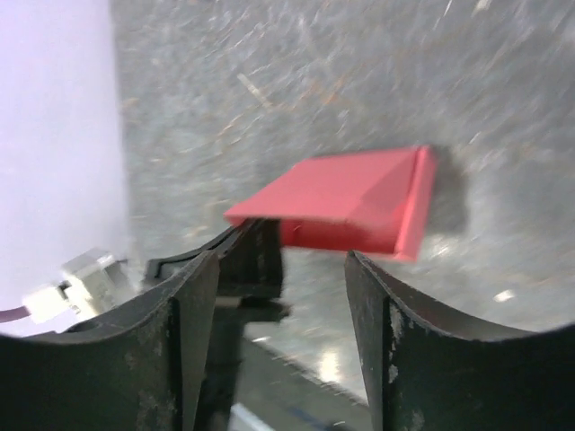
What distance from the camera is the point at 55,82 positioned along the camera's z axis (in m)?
0.610

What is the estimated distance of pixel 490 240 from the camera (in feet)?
0.826

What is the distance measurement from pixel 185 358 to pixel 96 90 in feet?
2.314

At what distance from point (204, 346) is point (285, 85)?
11.80 inches

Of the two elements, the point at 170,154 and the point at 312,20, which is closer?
the point at 312,20

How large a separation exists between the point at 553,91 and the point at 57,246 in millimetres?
751

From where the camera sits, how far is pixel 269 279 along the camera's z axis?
0.957ft

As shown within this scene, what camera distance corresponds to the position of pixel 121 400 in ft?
0.205

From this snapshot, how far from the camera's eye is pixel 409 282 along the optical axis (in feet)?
0.987

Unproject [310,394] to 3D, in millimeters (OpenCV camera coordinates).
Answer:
(28, 208, 406)

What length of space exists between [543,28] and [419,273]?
0.615 feet

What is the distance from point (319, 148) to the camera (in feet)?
1.125

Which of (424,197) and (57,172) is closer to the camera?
(424,197)

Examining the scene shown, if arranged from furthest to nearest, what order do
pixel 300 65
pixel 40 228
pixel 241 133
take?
pixel 40 228 > pixel 241 133 > pixel 300 65

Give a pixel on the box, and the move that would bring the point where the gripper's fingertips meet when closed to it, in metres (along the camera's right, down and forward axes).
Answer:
(346, 199), offset (0.039, -0.028, 0.065)

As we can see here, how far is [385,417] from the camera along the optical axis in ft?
0.303

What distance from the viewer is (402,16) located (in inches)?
10.59

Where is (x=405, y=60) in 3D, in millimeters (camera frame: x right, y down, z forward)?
(94, -122, 273)
